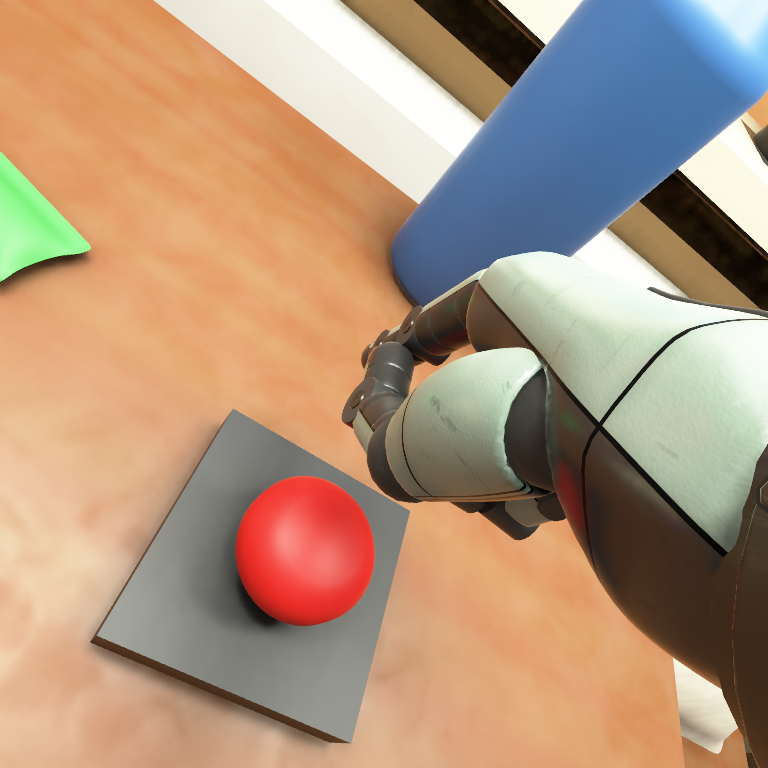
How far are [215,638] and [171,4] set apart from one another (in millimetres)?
860

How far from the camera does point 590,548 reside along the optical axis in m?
0.073

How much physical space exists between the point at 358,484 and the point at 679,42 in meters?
0.267

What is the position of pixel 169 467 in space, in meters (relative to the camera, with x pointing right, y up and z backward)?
(-0.102, -0.040, -0.248)

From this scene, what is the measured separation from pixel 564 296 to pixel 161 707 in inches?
8.44

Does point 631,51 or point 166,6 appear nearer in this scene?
point 631,51

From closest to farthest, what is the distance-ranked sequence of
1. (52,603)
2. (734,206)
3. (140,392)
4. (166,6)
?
(52,603), (140,392), (166,6), (734,206)

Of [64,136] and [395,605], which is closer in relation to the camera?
[395,605]

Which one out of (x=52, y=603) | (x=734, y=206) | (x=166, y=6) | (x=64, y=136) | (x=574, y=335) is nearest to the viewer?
(x=574, y=335)

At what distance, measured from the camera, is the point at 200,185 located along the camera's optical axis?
0.348 metres

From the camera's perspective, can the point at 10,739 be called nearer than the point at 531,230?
Yes

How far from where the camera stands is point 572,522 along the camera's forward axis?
7.7 centimetres

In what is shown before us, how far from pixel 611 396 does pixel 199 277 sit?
287mm

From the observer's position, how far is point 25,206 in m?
0.259

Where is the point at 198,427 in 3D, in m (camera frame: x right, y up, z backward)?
(-0.095, -0.022, -0.266)

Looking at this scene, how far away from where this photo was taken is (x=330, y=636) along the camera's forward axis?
0.230 metres

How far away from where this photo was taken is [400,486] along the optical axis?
0.123 metres

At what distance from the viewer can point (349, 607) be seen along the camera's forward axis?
8.28 inches

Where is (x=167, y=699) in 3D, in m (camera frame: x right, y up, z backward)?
(-0.085, -0.124, -0.205)

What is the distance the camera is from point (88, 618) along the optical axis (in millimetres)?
204

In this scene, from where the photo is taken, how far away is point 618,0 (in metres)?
0.260

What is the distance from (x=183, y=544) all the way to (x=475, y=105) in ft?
2.961

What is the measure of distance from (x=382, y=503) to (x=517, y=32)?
1124 mm
